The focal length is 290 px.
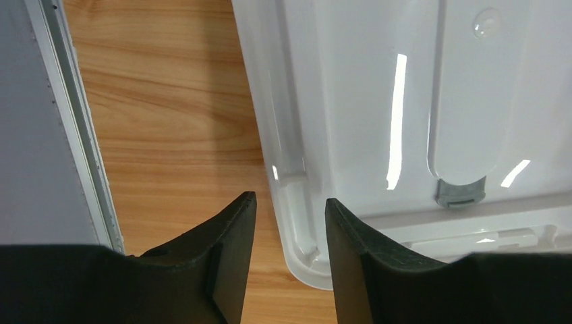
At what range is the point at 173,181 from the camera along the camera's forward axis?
17.1 centimetres

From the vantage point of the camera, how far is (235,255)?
0.09 metres

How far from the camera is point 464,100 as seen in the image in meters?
0.15

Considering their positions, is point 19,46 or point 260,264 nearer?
point 19,46

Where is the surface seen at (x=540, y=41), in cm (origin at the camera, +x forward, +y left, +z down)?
(13.8, -11.9, -5.9)

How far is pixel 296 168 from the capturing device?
0.550 ft

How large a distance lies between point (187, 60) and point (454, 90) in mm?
135

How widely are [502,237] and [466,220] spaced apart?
3.1 cm

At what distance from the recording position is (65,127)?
15.5 centimetres

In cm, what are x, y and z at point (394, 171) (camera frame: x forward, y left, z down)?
(16.7, -5.9, 0.3)

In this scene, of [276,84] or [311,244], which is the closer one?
[276,84]

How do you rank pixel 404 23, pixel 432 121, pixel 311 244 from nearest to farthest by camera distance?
pixel 404 23 < pixel 432 121 < pixel 311 244

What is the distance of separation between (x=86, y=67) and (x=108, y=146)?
43 mm

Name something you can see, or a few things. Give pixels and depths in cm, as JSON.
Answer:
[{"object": "flat white lid", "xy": [378, 101], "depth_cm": 14.9}]

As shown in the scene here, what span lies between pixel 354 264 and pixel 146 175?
0.14 m

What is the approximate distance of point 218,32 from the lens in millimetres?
134

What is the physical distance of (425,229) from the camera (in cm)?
18.4

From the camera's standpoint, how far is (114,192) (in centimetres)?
17.5
